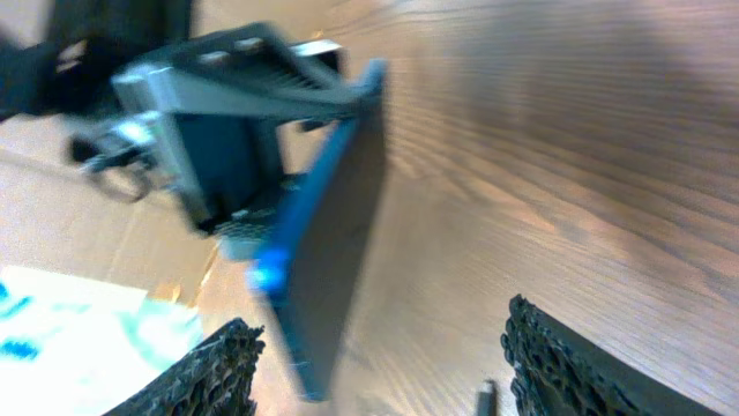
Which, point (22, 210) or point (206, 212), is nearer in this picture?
point (206, 212)

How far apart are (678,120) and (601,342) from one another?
141 mm

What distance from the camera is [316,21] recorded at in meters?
0.790

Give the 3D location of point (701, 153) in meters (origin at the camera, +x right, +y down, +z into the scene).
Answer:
(0.190, -0.030, 0.210)

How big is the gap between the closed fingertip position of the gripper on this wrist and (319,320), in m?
0.029

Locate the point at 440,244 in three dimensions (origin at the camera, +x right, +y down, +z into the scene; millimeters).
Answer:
(67, 34, 335)

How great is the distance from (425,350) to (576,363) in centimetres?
26.1

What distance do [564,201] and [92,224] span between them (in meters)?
0.786

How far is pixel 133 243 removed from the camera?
744 millimetres

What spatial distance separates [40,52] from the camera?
0.619 ft

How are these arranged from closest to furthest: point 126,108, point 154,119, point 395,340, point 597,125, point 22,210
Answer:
1. point 154,119
2. point 126,108
3. point 597,125
4. point 395,340
5. point 22,210

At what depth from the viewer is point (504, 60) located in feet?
1.154

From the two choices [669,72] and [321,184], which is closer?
[321,184]

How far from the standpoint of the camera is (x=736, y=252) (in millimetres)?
186

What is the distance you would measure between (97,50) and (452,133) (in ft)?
0.945

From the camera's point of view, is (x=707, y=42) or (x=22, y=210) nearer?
(x=707, y=42)

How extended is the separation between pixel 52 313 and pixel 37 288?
61 mm

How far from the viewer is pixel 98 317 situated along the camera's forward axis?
2.502ft

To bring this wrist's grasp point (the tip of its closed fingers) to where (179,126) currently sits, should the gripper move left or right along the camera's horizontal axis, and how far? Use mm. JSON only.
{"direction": "left", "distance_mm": 82}

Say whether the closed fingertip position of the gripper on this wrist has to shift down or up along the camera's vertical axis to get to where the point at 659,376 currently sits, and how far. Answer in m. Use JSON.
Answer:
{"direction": "down", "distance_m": 0.053}

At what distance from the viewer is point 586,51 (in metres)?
0.288

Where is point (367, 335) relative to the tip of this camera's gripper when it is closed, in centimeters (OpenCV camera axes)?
(0.2, 9.3, 27.4)

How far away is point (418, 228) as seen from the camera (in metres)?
0.363

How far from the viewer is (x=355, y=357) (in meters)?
0.373

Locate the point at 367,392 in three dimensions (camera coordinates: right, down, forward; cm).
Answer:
(0.2, 17.1, 34.4)

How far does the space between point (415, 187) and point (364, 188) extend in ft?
0.725

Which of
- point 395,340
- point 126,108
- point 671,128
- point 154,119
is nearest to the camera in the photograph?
point 154,119
